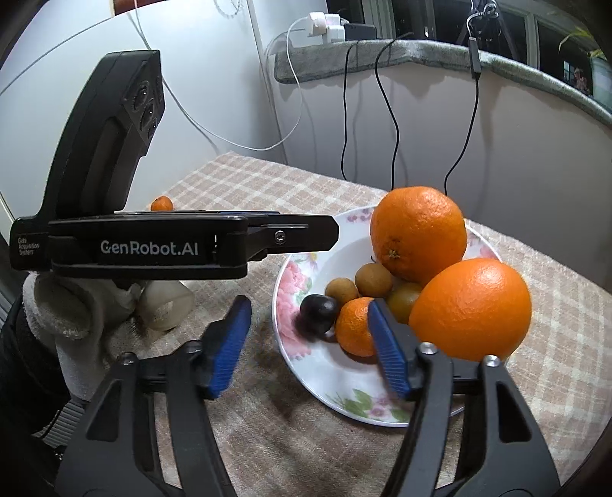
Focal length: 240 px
depth order point column 491, row 175 vs point column 295, row 120 - farther = point column 295, row 120
measured depth of point column 280, row 400 = 13.2 cm
camera depth of point column 413, row 213 = 13.6 cm
